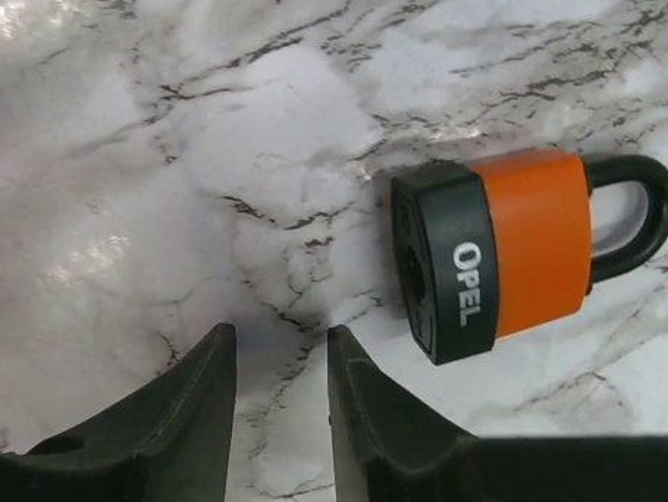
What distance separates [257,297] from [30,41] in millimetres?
77

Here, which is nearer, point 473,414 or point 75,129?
point 75,129

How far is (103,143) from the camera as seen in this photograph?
0.414 feet

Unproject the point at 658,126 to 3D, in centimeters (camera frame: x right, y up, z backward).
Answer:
(8.3, 3.2, -15.0)

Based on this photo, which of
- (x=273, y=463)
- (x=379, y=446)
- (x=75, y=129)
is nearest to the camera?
(x=379, y=446)

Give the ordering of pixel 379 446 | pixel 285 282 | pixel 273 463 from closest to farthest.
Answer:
1. pixel 379 446
2. pixel 285 282
3. pixel 273 463

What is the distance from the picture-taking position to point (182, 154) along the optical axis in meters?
0.131

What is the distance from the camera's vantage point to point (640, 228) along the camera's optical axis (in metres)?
0.157

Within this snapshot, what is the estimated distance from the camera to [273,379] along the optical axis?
0.159 meters

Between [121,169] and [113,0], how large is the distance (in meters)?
0.035

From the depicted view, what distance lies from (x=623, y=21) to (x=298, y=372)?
0.119 metres

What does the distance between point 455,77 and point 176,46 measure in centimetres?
6.3

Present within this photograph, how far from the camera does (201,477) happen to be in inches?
3.86

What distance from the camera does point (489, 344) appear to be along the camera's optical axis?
0.139m

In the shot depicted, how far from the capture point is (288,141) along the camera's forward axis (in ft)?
0.440

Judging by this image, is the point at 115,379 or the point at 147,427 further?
the point at 115,379

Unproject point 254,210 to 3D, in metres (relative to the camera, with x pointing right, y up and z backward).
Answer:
(-0.019, 0.010, -0.139)

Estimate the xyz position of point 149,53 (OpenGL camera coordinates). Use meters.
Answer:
(-0.039, 0.042, -0.121)

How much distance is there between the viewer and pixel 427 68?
0.438 feet

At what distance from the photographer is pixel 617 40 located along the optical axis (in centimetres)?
13.9

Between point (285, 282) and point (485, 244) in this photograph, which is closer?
point (485, 244)

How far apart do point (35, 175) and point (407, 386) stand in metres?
0.114

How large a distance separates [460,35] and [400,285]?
0.063 metres
